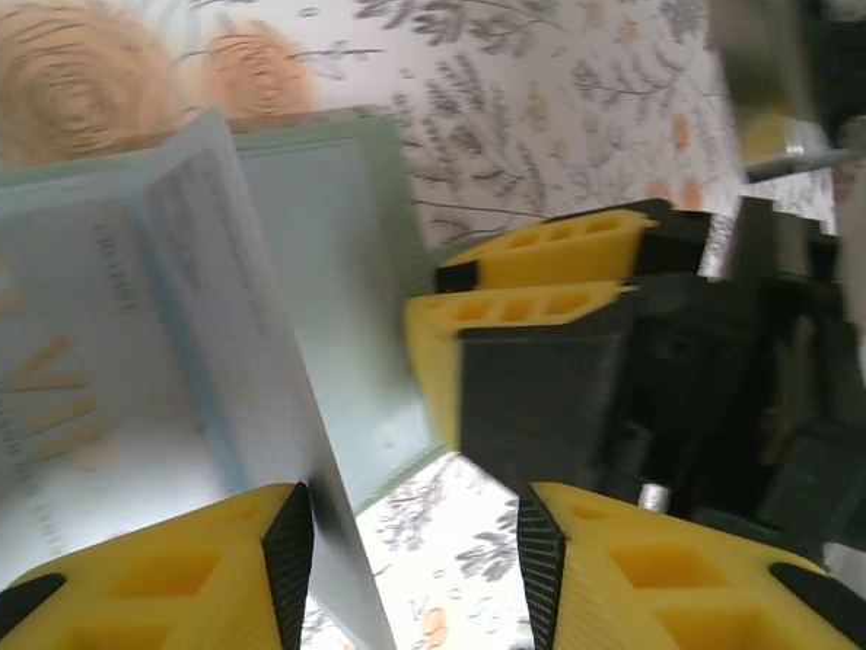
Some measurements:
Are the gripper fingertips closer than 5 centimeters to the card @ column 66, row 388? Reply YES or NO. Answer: NO
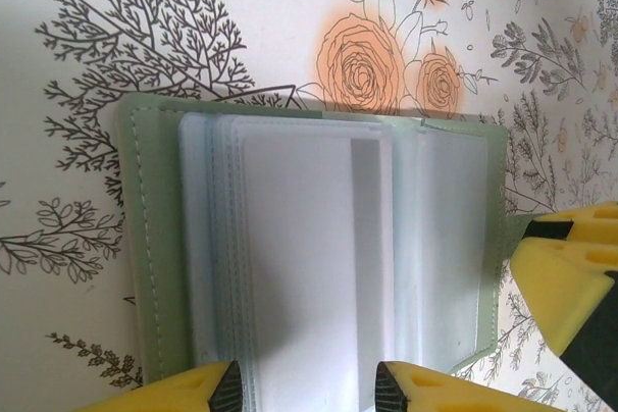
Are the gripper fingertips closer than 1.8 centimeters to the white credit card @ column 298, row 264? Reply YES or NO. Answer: NO
